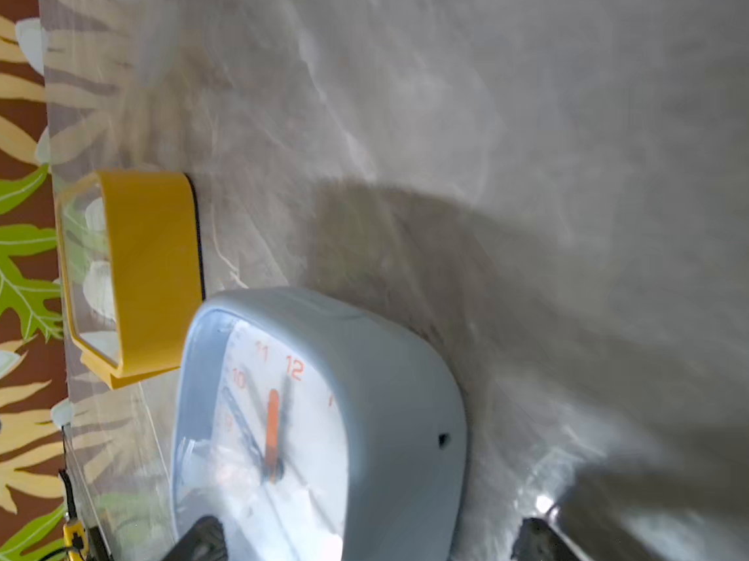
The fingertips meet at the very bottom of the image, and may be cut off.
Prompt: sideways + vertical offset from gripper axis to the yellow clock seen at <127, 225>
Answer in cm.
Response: 11.3 centimetres left; 2.1 centimetres up

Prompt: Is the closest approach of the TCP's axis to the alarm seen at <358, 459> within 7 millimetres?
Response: no

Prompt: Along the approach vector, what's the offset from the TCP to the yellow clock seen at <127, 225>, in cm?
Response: roughly 13.4 centimetres

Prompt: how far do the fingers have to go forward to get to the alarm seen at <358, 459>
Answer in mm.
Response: roughly 5 millimetres

